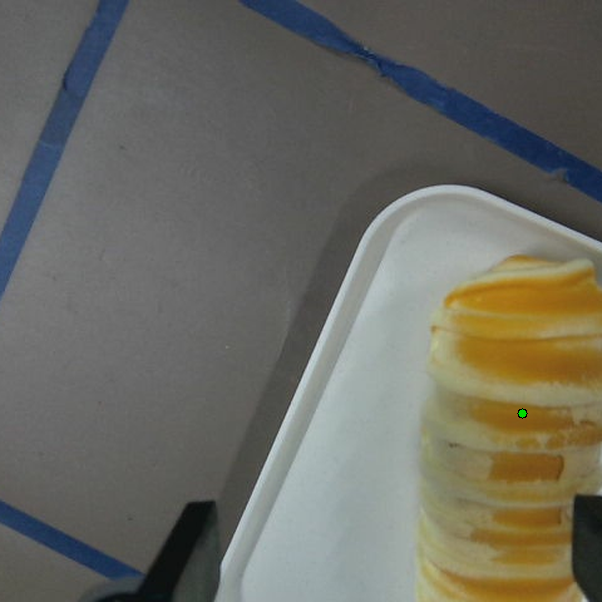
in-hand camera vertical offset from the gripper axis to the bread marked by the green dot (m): up 0.018
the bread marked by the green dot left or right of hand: right
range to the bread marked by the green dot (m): 0.190
